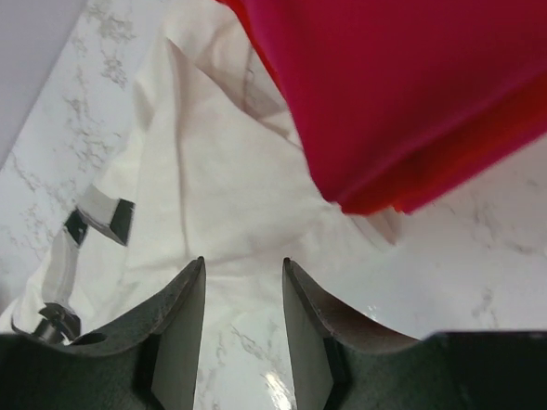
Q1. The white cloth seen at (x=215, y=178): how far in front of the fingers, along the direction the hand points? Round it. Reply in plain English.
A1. Around 12 centimetres forward.

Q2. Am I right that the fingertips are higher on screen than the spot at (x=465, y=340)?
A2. Yes.

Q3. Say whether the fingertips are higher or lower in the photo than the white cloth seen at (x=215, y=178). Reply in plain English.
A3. In the photo, the fingertips appear lower than the white cloth seen at (x=215, y=178).

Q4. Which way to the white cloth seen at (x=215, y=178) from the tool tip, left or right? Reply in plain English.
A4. Left!

